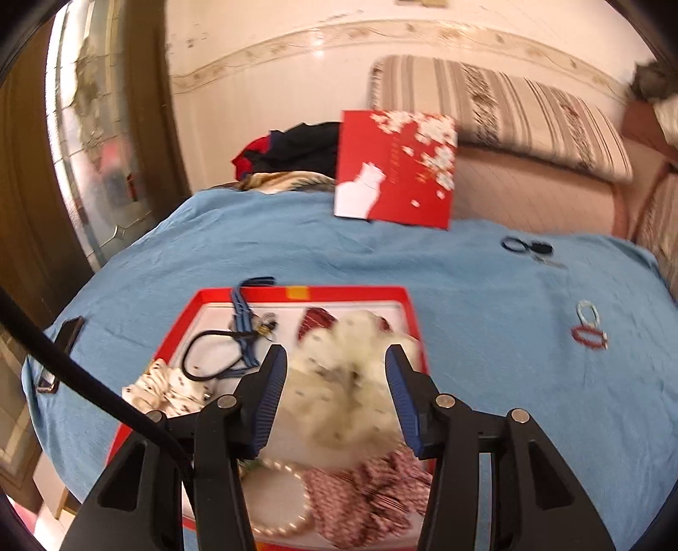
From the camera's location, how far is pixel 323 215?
0.525m

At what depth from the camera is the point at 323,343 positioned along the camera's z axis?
192mm

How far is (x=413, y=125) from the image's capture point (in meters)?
0.423

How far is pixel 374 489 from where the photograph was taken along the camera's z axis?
0.402 feet

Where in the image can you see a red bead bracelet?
[589,336]

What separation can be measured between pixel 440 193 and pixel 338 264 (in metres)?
0.255

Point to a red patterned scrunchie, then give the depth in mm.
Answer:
(373,492), 121 mm

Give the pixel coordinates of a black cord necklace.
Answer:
[211, 355]

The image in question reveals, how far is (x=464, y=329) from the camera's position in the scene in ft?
0.865

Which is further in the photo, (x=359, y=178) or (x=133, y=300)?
(x=359, y=178)

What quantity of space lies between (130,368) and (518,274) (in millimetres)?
546

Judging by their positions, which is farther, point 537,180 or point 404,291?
point 537,180

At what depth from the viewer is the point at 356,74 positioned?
639 mm

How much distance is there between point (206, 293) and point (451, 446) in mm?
323

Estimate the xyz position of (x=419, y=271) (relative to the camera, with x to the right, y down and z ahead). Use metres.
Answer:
(0.115, -0.019, 0.350)

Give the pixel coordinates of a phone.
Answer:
[64,339]

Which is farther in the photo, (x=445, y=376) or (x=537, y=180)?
(x=537, y=180)

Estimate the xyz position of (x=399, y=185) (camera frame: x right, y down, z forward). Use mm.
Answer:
(119, -190, 465)

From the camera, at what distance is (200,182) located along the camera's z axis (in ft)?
3.350

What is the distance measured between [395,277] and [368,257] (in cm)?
5.1

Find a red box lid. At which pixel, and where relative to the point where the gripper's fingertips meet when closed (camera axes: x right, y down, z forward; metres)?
(395, 163), offset (0.113, -0.267, 0.324)

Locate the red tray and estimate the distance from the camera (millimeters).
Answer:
[383,292], 291 millimeters

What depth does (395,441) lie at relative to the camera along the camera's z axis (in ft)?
0.488
